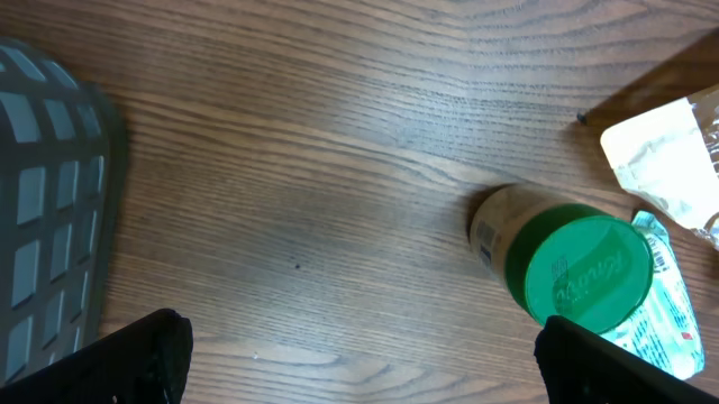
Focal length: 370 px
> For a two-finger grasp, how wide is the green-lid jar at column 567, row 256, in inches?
2.5 inches
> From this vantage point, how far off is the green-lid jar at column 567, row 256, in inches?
6.9 inches
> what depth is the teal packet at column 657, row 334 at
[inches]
9.8 inches
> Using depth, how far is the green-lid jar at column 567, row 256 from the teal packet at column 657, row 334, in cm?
14.3 centimeters
